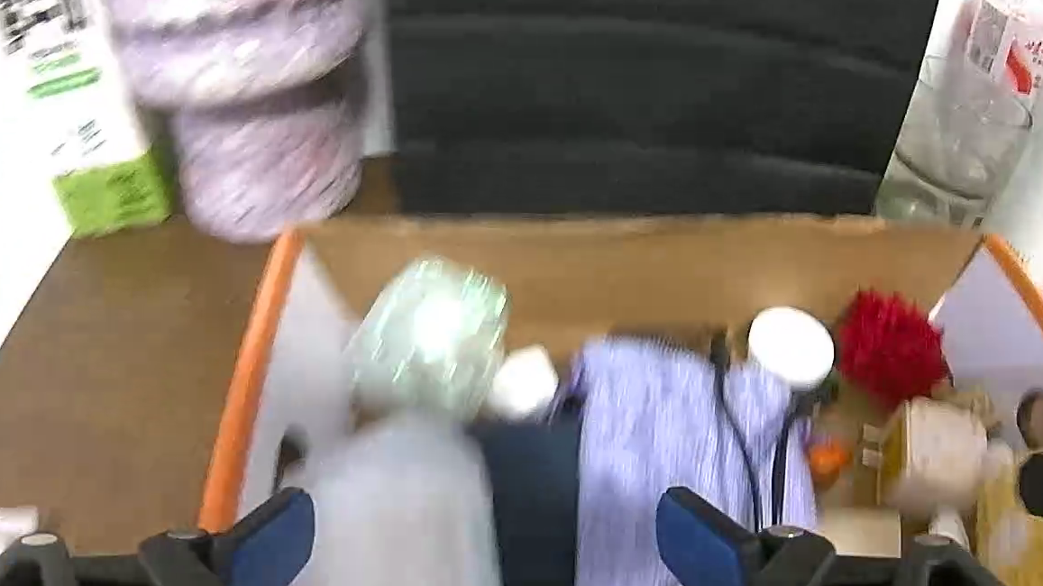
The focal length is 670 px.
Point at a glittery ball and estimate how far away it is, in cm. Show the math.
Location: (430, 341)
Opposite edges: (356, 331), (504, 348)
Size in pixels = sqrt((504 - 356)^2 + (348 - 331)^2) = 149 px
Physical size ≈ 5.4 cm
Distance from the camera = focal length * physical size / size in pixels = 670 * 5.4 / 149 = 24.3 cm
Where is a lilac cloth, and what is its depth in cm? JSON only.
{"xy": [638, 451], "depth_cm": 21.6}
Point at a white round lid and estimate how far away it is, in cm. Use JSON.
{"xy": [791, 348], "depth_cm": 27.7}
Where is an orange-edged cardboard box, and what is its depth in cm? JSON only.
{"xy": [675, 261], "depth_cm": 27.0}
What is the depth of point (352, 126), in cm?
35.7
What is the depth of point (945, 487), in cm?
21.1
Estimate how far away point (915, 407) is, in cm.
23.3
